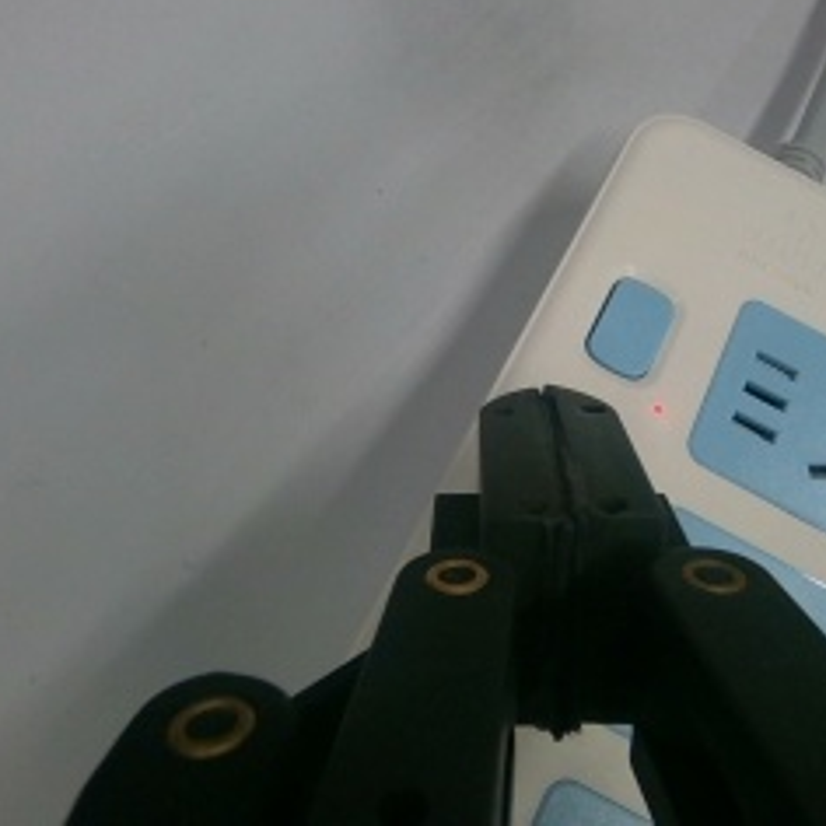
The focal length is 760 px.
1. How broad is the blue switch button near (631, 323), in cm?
roughly 1.2 centimetres
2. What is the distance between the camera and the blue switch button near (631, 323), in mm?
roughly 128 millimetres
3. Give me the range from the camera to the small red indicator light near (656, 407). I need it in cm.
roughly 12.4 centimetres
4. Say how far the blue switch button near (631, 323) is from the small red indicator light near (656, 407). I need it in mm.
roughly 15 millimetres
